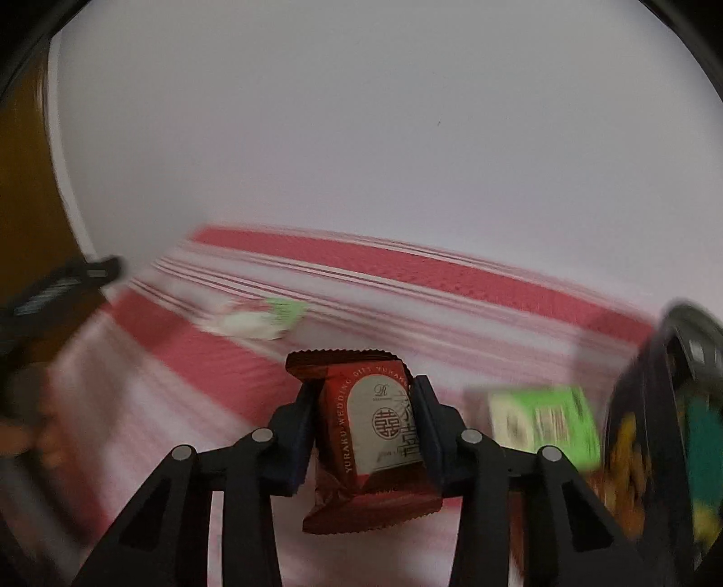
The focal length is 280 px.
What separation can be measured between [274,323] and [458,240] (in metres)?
0.211

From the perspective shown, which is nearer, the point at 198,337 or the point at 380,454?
the point at 380,454

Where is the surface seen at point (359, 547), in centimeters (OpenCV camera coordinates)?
(-0.2, 11.7, 10.2)

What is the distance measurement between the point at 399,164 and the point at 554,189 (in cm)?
16.3

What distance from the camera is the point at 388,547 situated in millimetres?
101

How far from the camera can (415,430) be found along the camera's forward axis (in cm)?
9.4

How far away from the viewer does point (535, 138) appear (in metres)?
0.189

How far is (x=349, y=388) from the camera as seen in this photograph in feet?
0.321

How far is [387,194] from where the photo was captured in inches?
11.40

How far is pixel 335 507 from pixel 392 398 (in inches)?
1.80

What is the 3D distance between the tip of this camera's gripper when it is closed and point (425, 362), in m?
0.073

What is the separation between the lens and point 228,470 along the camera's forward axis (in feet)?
0.199

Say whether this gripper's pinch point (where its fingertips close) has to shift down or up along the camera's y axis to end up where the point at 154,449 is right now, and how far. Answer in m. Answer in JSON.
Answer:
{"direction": "down", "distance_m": 0.056}

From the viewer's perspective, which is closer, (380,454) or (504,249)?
(380,454)

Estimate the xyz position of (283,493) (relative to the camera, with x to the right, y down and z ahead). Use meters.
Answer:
(-0.023, 0.052, 0.065)

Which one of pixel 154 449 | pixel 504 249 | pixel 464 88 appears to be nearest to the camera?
pixel 154 449

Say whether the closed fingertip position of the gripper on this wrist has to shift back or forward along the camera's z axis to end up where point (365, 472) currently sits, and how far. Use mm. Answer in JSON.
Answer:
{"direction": "back", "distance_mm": 46}

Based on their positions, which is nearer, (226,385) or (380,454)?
(380,454)

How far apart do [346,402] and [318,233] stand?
29.9cm

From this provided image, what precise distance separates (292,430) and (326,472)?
23mm

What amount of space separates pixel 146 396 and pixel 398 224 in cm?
30.3

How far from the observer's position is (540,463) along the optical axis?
0.203ft

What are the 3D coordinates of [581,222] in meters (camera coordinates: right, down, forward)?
(0.226, -0.091, 0.216)

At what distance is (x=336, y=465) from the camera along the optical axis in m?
0.086

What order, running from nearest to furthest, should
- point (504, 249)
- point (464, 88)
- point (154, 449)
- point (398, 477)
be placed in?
point (398, 477) < point (154, 449) < point (464, 88) < point (504, 249)

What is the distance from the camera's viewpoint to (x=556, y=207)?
221mm

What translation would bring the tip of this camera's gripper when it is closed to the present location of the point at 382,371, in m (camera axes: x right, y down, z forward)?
(0.006, -0.013, -0.024)
